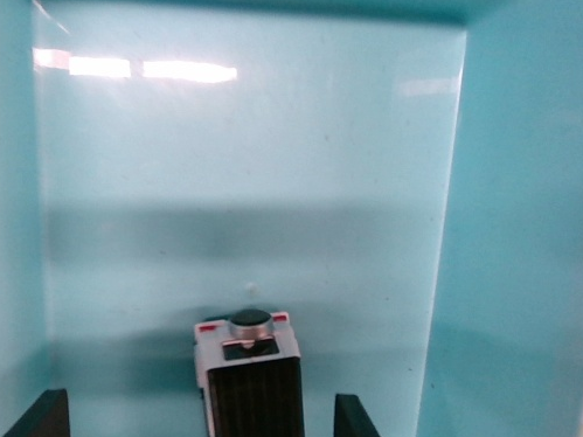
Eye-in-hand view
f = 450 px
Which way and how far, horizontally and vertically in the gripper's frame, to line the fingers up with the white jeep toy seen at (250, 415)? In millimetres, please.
It's 18 mm to the right and 26 mm down in the gripper's frame.

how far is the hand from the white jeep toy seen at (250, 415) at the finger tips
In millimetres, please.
51 mm from the fingertips.

